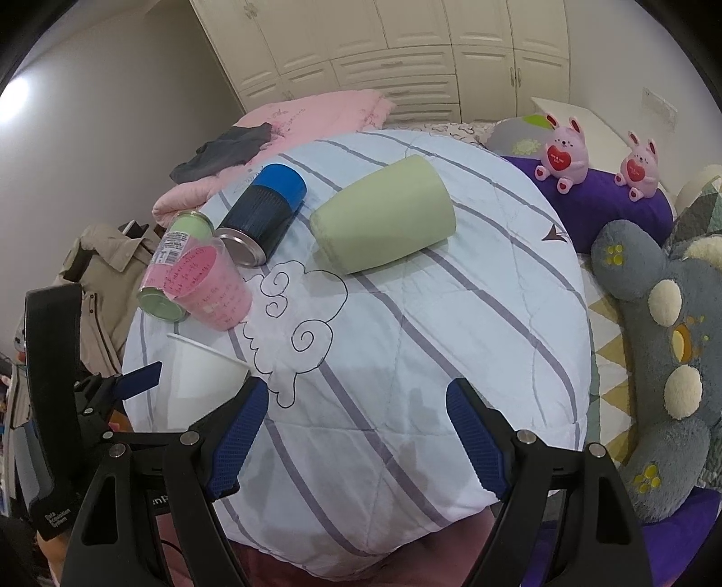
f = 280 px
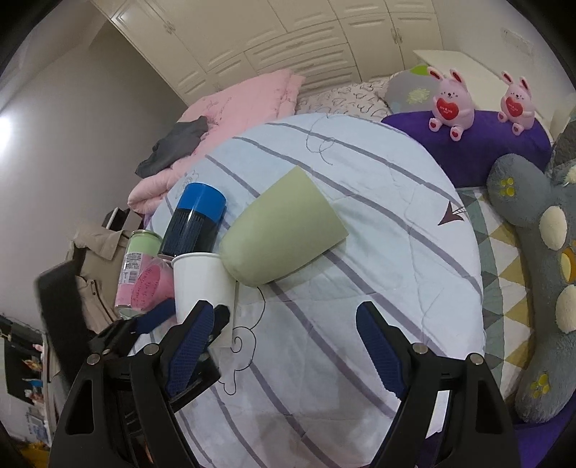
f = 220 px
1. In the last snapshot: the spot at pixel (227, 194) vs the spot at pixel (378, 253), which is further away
the spot at pixel (227, 194)
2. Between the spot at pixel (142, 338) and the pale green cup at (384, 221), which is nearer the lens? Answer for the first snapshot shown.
the pale green cup at (384, 221)
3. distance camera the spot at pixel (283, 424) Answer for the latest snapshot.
5.8 in
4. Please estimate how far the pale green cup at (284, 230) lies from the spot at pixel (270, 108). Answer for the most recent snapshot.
36.5 in
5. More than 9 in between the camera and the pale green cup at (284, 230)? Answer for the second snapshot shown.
no
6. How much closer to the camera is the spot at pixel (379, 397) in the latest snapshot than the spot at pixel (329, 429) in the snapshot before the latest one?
1.7 in
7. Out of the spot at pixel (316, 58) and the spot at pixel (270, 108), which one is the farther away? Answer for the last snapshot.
the spot at pixel (316, 58)
